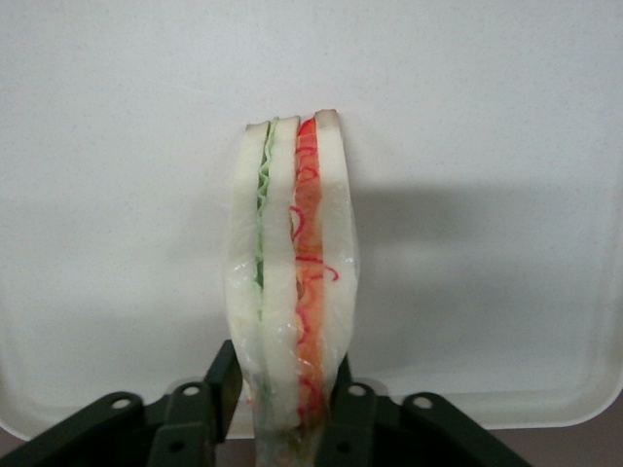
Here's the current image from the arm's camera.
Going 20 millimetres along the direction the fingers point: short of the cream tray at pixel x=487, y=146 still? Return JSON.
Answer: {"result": true}
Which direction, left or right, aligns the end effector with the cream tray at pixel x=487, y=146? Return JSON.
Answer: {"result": "right"}
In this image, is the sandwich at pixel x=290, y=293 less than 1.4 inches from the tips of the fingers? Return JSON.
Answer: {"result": false}
